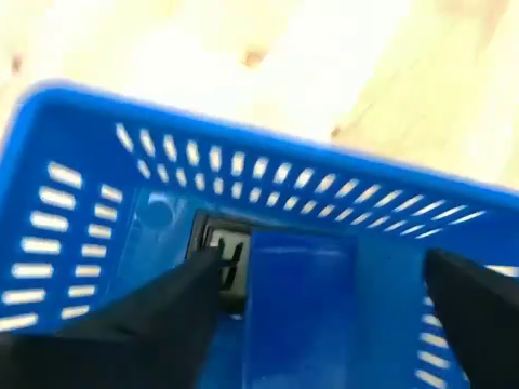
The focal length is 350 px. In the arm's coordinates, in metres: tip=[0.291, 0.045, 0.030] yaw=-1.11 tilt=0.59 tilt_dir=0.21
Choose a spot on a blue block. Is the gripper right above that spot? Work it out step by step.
Blue block: pixel (305, 313)
Going straight down, the gripper lands at: (305, 261)
Error right in the picture ~ 0.001 m
Error up in the picture ~ -0.021 m
Picture right, in the arm's axes = (cos(yaw), sin(yaw)) = (cos(-1.11), sin(-1.11)) = (0.445, -0.896)
Picture up, in the arm's axes = (-sin(yaw), cos(yaw)) = (0.896, 0.445)
Move = error right * picture right + error up * picture up = 0.001 * (0.445, -0.896) + (-0.021) * (0.896, 0.445) = (-0.018, -0.010) m
Goal = tip + move = (0.291, 0.045) + (-0.018, -0.010) = (0.273, 0.035) m
Distance to move = sqrt((-0.018)**2 + (-0.010)**2) = 0.021 m
Lined up (within 0.02 m)? 0.021 >= 0.02, so no
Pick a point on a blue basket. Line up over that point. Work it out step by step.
Blue basket: pixel (82, 195)
Going straight down, the gripper lands at: (305, 261)
Error right in the picture ~ -0.078 m
Error up in the picture ~ 0.020 m
Picture right, in the arm's axes = (cos(yaw), sin(yaw)) = (cos(-1.11), sin(-1.11)) = (0.445, -0.896)
Picture up, in the arm's axes = (-sin(yaw), cos(yaw)) = (0.896, 0.445)
Move = error right * picture right + error up * picture up = -0.078 * (0.445, -0.896) + 0.020 * (0.896, 0.445) = (-0.017, 0.079) m
Goal = tip + move = (0.291, 0.045) + (-0.017, 0.079) = (0.274, 0.124) m
Distance to move = sqrt((-0.017)**2 + 0.079**2) = 0.081 m
Lined up before the move (within 0.02 m)? 0.081 >= 0.02, so no
